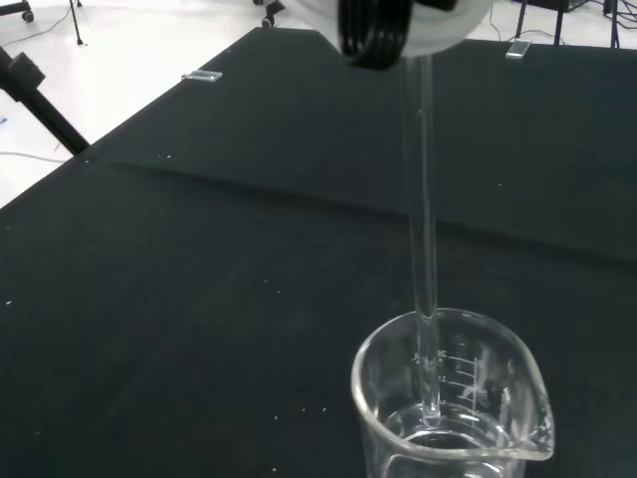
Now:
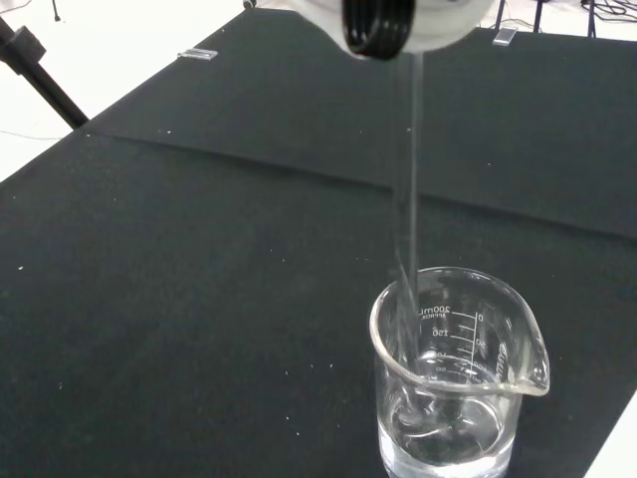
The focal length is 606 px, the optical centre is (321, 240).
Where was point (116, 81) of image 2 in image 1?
[137, 102]
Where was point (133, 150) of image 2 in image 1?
[132, 177]
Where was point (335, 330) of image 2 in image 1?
[331, 369]
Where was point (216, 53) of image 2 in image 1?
[221, 74]
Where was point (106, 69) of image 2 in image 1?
[126, 91]
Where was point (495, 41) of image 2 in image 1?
[507, 54]
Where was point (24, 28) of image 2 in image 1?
[22, 54]
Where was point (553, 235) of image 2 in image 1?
[569, 262]
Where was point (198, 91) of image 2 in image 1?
[201, 114]
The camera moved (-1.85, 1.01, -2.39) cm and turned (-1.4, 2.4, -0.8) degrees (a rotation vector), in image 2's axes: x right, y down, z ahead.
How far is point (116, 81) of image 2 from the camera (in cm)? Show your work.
In image 1: (137, 102)
Lens distortion: small
Corrected for the turn = (137, 102) rotated by (1.4, -2.4, 0.8) degrees = (110, 82)
Disparity in x = 110 - 116 = -6 px, too small to triangulate
Depth ≈ 236.1 cm
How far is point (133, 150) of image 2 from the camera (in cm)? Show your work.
In image 1: (132, 177)
Lens distortion: small
Corrected for the turn = (132, 177) rotated by (1.4, -2.4, 0.8) degrees = (104, 158)
Disparity in x = 104 - 133 = -29 px
Pixels from centre = 104 - 321 = -217 px
Depth = (focal length * move right - pixels from centre * move ahead) / disparity = (606 * (-1.85) - (-217) * (-2.39)) / (-29) = (-1121.1 - 518.63) / (-29) = -1639.73 / (-29) = 56.5 cm
